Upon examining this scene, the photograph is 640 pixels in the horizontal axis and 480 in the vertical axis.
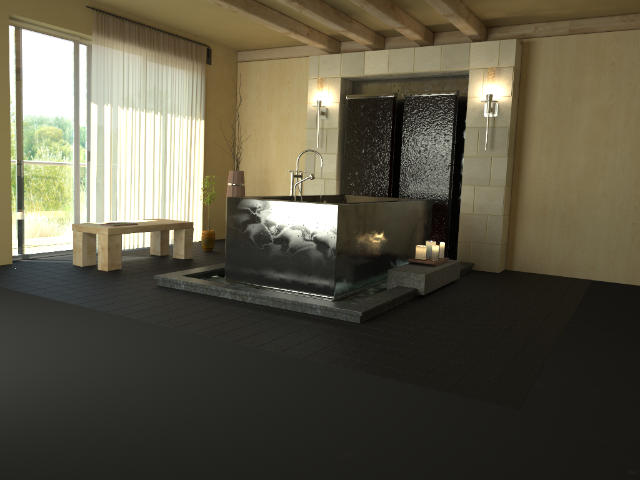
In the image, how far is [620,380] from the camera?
2.78m

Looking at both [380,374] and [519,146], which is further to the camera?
[519,146]

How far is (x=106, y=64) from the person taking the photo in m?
5.95

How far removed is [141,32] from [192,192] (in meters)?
2.03

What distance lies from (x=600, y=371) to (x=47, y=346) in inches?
115

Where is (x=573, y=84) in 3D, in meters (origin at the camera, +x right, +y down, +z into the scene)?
(2.61, -1.52, 5.71)

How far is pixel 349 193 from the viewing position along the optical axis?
6.76 m

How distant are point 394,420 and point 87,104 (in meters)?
5.23

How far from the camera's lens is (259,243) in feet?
14.8

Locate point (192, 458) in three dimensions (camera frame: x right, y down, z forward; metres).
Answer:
(-0.43, 0.76, 1.86)

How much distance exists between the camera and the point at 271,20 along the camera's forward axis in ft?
18.8

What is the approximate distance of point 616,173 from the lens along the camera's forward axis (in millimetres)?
5570

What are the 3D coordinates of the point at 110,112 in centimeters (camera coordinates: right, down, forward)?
(-229, -130, 605)

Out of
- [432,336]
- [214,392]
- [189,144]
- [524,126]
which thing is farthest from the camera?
[189,144]

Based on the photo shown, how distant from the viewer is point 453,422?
7.29 feet

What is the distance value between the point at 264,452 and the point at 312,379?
72cm

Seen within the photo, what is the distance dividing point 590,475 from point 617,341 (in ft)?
6.22

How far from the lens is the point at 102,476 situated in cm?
173

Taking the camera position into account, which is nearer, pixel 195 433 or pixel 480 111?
pixel 195 433

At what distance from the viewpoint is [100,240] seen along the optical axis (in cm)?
511

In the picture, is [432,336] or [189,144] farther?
[189,144]

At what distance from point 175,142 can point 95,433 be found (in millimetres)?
5323

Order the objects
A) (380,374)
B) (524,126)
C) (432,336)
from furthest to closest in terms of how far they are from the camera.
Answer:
(524,126) → (432,336) → (380,374)
